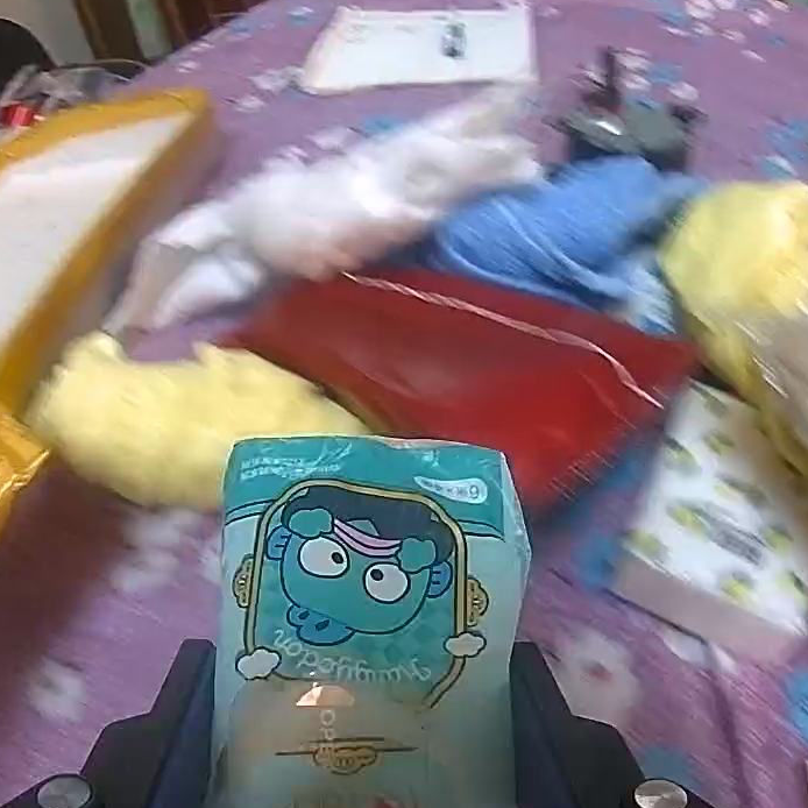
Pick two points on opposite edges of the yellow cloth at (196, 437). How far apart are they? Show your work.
Real size ≈ 5.1 cm
Edges: (188, 505), (207, 346)
Size in the image = sqrt((207 - 188)^2 + (505 - 346)^2) = 160 px
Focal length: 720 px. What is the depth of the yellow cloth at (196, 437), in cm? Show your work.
Distance = focal length * real size / size in the image = 720 * 5.1 / 160 = 22.9 cm
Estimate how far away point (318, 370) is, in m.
0.222
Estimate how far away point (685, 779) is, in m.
0.155
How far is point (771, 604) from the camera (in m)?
0.158
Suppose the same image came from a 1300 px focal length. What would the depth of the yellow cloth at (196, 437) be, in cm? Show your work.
Distance = focal length * real size / size in the image = 1300 * 5.1 / 160 = 41.4 cm
